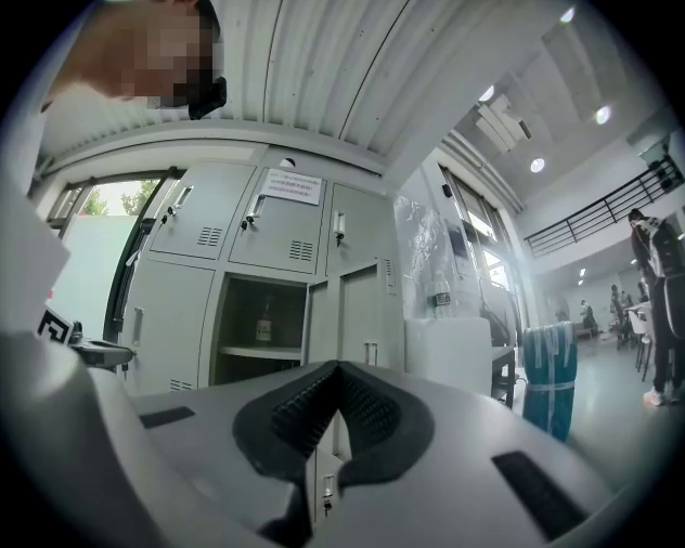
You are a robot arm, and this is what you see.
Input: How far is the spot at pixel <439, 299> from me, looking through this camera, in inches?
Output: 27.1 in
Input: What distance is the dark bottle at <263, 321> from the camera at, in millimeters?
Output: 570 mm
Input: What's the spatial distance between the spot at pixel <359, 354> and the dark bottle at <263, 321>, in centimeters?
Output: 43.1 cm
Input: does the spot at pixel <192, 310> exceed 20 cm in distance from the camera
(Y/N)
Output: Y
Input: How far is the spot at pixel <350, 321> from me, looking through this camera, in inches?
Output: 13.1 in
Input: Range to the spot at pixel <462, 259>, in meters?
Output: 1.579 m
